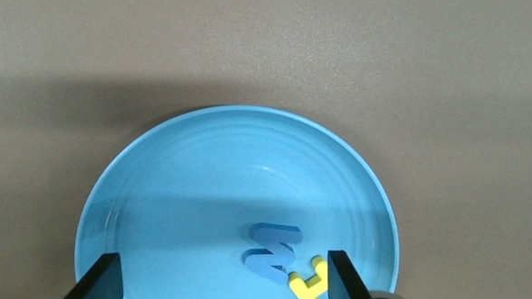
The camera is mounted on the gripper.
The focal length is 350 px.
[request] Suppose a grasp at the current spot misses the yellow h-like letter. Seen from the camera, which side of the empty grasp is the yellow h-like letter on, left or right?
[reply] Right
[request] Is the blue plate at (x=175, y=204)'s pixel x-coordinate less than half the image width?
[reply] Yes
